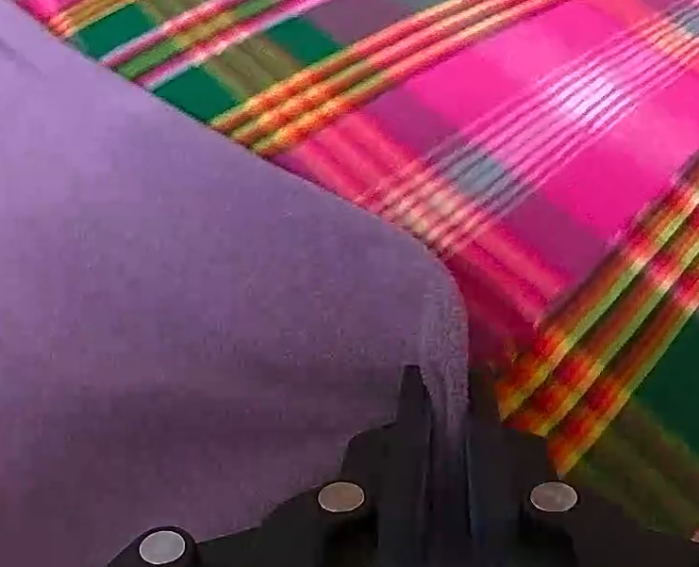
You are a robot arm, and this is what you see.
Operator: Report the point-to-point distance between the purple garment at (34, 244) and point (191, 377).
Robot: 7.3 cm
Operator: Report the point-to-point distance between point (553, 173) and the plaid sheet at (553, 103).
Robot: 3.6 cm
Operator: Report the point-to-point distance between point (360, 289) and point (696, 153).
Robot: 13.4 cm
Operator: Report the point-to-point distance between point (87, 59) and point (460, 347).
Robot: 18.8 cm
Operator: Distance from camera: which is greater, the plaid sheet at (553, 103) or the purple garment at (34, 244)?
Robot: The plaid sheet
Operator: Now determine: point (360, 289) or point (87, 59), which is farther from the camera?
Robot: Point (87, 59)
